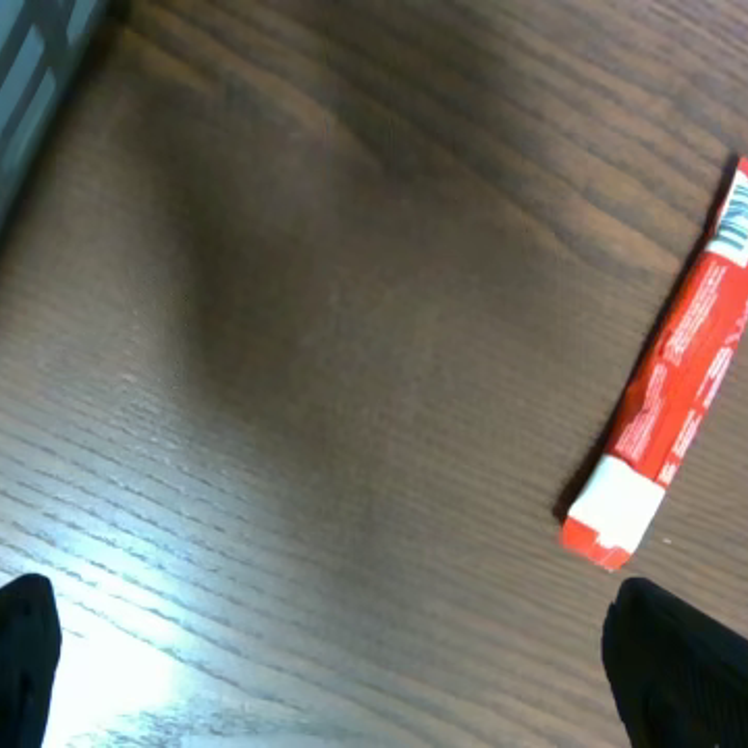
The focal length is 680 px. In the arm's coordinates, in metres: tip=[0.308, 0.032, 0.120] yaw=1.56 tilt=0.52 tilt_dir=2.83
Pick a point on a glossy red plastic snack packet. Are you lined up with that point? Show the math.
Glossy red plastic snack packet: at (684, 362)
Where the gripper would land: (258, 492)
Offset right in the image ≈ 0.149 m
Offset up in the image ≈ 0.045 m
Image right, in the arm's axes = (cos(yaw), sin(yaw)) = (cos(1.56), sin(1.56)) = (0.011, 1.000)
Image up, in the arm's axes = (-sin(yaw), cos(yaw)) = (-1.000, 0.011)
Move = offset right · image right + offset up · image up = 0.149 · (0.011, 1.000) + 0.045 · (-1.000, 0.011) = (-0.043, 0.149) m
Target = tip + move = (0.308, 0.032) + (-0.043, 0.149) = (0.265, 0.181) m
Length of the move = √((-0.043)² + 0.149²) = 0.155 m
Lined up (within 0.02 m)? 0.155 ≥ 0.02, so no
